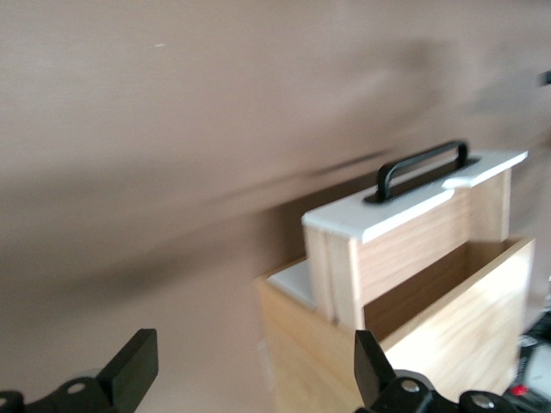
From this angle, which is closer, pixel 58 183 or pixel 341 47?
pixel 58 183

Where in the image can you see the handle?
[423,169]

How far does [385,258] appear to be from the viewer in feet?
1.458

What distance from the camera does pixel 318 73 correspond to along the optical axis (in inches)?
17.71

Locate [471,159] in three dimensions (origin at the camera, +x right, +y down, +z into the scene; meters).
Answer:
(0.257, -0.068, 0.441)

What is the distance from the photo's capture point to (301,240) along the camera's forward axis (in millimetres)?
497

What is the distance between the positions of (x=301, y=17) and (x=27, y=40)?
29.5 centimetres

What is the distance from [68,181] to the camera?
1.011 ft

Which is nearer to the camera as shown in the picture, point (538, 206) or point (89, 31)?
point (89, 31)

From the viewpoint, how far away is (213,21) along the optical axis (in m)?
0.355

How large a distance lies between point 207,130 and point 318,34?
0.204 m

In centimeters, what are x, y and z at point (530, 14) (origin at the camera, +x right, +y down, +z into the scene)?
(58.3, -45.4, 76.9)

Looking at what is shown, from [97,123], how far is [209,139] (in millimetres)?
114

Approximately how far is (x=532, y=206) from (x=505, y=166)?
2.691 ft

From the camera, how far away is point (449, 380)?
1.328 ft

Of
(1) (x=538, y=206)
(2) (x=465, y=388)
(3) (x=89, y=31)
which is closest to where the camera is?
(3) (x=89, y=31)

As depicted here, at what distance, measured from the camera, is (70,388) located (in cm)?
10.1

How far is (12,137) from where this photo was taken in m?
0.278
